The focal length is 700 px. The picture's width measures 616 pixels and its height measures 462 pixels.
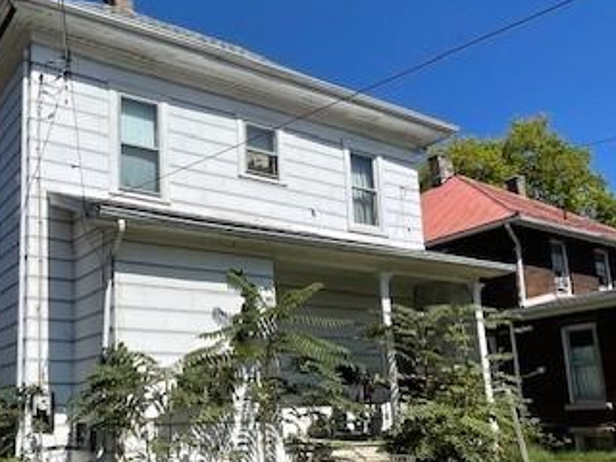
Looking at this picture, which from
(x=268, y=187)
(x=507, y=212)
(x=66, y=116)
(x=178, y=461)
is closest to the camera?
(x=178, y=461)

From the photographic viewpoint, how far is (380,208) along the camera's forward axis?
13141 millimetres

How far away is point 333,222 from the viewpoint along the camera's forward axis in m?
12.2

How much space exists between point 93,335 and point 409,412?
4161 millimetres

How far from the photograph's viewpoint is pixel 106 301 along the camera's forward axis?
742cm

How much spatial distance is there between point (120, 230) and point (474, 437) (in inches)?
208

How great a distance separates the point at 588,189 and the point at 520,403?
28.8 m

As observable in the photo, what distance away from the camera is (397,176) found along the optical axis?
1370 cm

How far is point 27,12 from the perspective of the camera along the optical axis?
8.57m

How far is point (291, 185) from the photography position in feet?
38.3

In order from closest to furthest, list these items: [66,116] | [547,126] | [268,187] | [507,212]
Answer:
[66,116] < [268,187] < [507,212] < [547,126]

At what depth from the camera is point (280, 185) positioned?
11489mm

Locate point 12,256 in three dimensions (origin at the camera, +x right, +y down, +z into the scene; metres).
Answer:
(-3.75, 0.31, 8.47)

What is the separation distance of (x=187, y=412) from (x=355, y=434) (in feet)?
11.1

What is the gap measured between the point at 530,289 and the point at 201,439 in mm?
14493

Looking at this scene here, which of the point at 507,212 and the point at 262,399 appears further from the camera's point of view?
the point at 507,212

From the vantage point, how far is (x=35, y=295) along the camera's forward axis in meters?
7.96

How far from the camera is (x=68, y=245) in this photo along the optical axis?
8469mm

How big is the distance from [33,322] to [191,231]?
7.14 ft

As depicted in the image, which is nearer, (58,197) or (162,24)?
(58,197)

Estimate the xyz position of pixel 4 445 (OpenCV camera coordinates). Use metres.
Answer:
(-3.38, 2.40, 7.28)

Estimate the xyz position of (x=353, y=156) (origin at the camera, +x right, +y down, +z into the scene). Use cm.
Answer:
(75, -130, 1301)

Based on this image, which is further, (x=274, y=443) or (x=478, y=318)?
(x=478, y=318)
